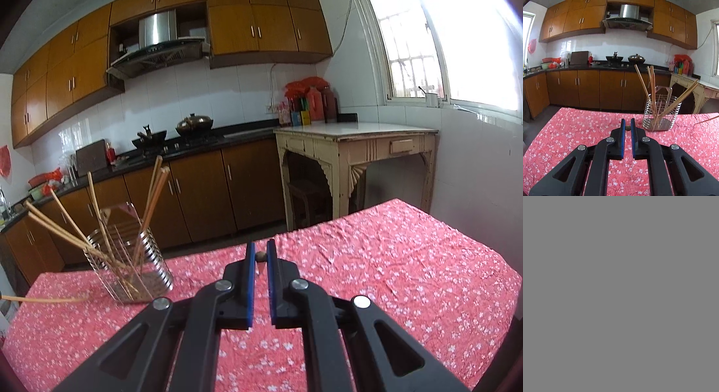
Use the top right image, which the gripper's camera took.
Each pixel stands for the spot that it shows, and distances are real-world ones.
Can you measure the spot at pixel <676, 47> to the spot at pixel <577, 33>?
The distance is about 215 cm.

What's the camera's distance to the spot at pixel <577, 33>?
140 cm or so.

Is the spot at pixel <706, 94> located more distant from the camera compared to the red floral table at <568, 135>? True or false?
true

What is the true 3D distance from the red floral table at <568, 135> to the spot at pixel <624, 101>?
About 126 cm, straight-line.

What's the camera's distance to the spot at pixel <624, 101>?
150 cm from the camera.

Which is farther from the spot the photo was taken from, the spot at pixel <626, 25> or the spot at pixel <665, 102>?
It would be the spot at pixel <626, 25>.

